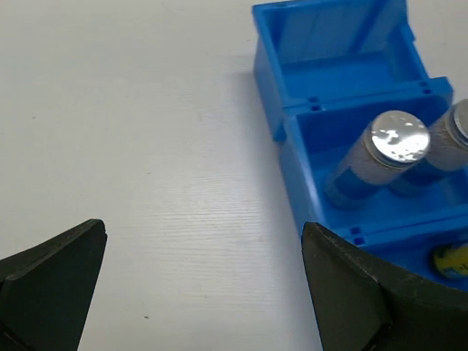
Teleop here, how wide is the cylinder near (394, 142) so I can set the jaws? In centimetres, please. 5.6 centimetres
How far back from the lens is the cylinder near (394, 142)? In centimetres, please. 33.8 centimetres
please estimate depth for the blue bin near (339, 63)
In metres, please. 0.548 metres
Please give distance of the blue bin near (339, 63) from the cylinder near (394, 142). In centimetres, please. 26.0 centimetres
